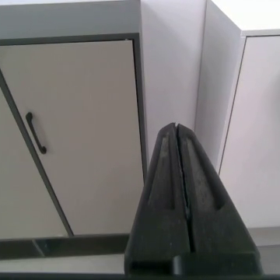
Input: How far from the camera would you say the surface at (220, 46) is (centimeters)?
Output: It's roughly 53.3 cm from the lens.
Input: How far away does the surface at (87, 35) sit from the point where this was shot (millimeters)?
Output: Looks like 423 mm.
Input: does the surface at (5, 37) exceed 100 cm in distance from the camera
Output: no
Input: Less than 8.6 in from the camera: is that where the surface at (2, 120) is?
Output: no
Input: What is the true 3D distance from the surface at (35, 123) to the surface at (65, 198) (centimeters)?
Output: It's about 25.4 cm.
